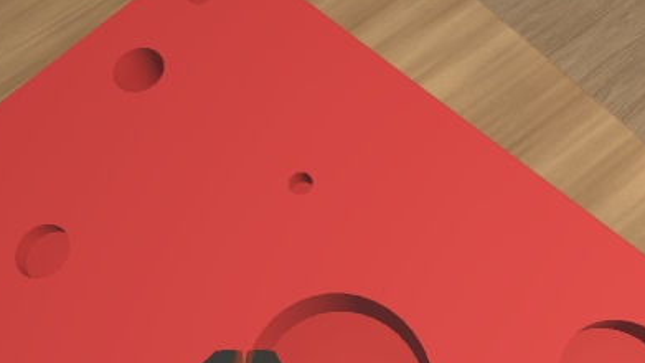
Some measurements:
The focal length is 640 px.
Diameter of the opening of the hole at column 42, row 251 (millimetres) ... 15
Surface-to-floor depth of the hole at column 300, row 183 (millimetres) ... 7
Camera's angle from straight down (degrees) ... 24
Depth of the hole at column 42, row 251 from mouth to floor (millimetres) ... 6
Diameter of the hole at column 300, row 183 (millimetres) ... 6
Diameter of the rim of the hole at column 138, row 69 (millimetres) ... 16
